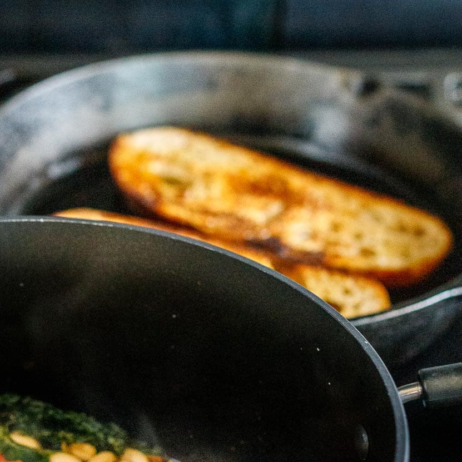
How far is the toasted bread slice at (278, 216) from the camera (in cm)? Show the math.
Edge pixels: (108, 152), (440, 262)
Physical span ≈ 15.1 cm
Apparent span = √((440 - 108)² + (262 - 152)²) = 350 px
Focal length ≈ 1580 px
Depth = focal length · physical span / apparent span = 1580 · 15.1 / 350 = 68.2 cm
